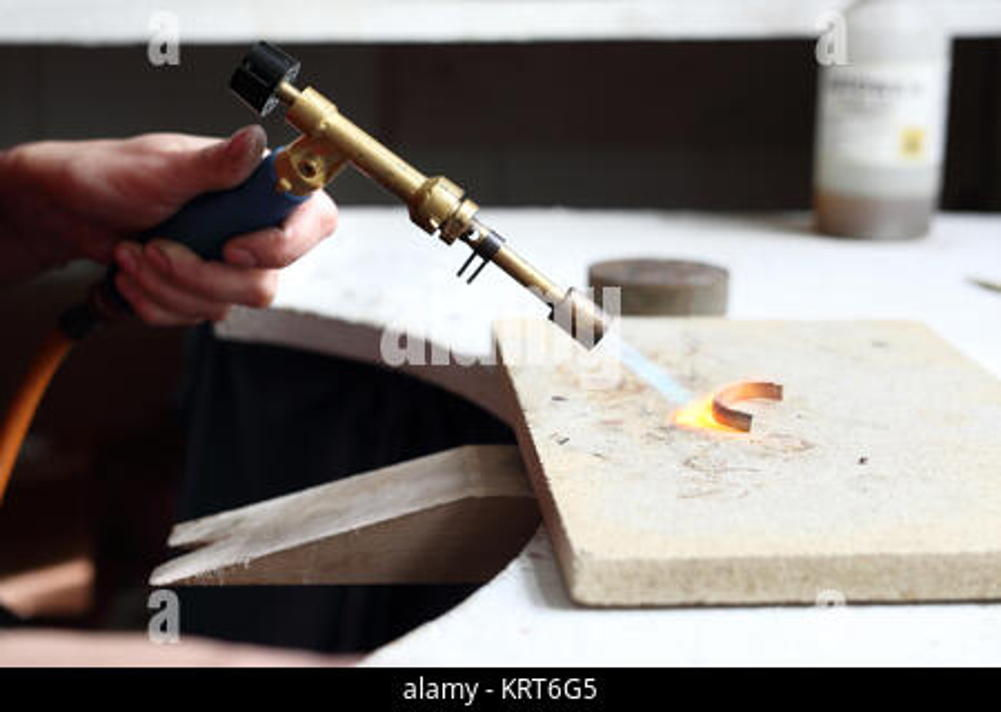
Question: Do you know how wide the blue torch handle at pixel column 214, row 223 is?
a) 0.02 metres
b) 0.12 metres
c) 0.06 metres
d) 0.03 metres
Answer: d

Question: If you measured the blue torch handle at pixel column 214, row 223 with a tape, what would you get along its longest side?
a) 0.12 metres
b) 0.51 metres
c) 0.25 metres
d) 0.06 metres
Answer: a

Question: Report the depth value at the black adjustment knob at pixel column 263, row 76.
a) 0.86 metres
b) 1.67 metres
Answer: a

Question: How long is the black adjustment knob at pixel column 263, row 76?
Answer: 0.03 metres

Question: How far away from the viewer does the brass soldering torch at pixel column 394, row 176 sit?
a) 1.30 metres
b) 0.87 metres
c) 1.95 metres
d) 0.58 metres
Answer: b

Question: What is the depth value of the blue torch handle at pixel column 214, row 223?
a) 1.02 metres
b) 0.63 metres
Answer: a

